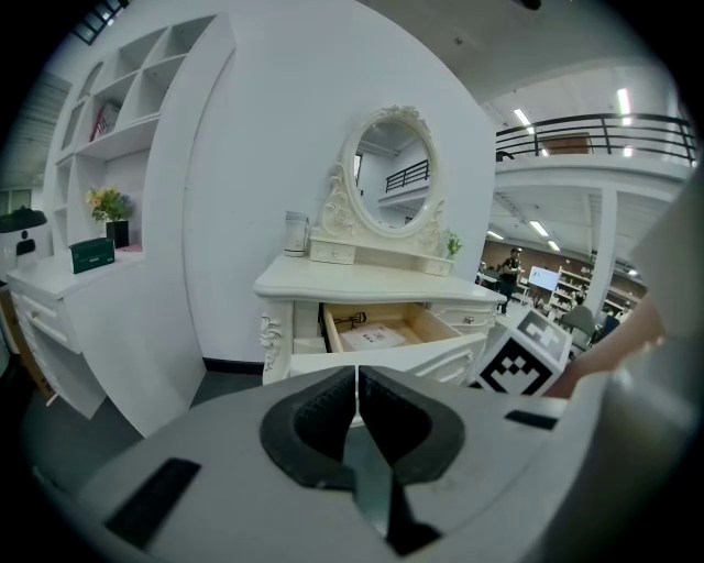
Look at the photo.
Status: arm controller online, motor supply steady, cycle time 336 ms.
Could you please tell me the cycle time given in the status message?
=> 336 ms.
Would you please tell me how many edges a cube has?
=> A cube has twelve edges.
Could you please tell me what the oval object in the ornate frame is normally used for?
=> Looking at one's reflection.
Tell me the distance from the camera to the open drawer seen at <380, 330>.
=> roughly 473 mm
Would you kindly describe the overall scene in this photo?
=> The photo shows a wide, fisheye view of a bright indoor space with white walls and white furniture, including a dressing table and a tall shelving unit. A gripper's dark fingers are in the foreground. In the background on the right, there is a work area with a person, a screen and an upper level with a dark railing.
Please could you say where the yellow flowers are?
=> They are in a dark vase on the white shelving unit at the left, near a dark green box.
